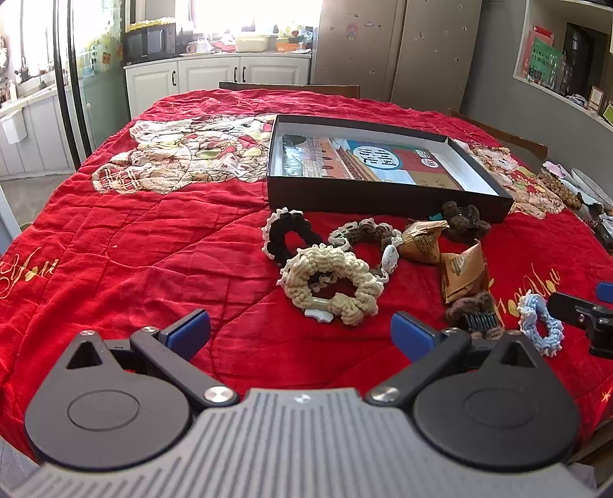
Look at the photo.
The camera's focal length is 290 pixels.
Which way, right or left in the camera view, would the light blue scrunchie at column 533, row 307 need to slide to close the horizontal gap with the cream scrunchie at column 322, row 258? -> left
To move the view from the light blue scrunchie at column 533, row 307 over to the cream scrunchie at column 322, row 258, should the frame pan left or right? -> left
